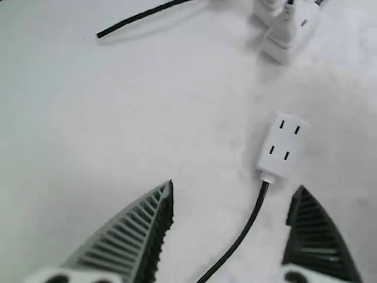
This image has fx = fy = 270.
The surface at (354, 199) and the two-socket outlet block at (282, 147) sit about 6 cm from each other.
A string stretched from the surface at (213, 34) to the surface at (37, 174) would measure 20 cm.
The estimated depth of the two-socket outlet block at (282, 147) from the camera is 21 cm.
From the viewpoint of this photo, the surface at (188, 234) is 22 cm away.
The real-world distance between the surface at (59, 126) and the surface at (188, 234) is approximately 15 cm.
